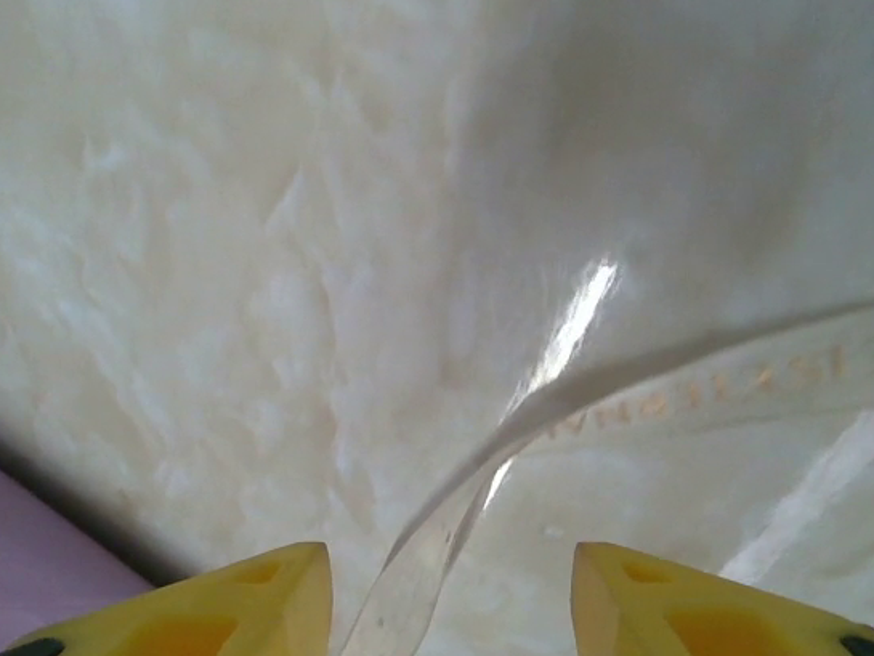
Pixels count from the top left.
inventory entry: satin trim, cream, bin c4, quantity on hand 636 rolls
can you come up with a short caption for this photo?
a pale ribbon twisting across a shiny marbled surface.
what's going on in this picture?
two yellow gripper fingers are over a glossy, cream marbled surface with a pale printed ribbon curving across it, and part of something purple shows in the bottom left corner.
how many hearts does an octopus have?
an octopus has three hearts.
If the end effector travels 60 mm straight along where it's pointed, does it stop short of the ribbon @ [433, 547]? Yes or no?
yes
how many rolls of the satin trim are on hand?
there are 636 rolls on hand.
State the lateral offset of the ribbon @ [433, 547] with respect to the gripper tips. In millimetres, please.
left: 5
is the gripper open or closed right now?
it's open, with a clear gap between the two fingers.
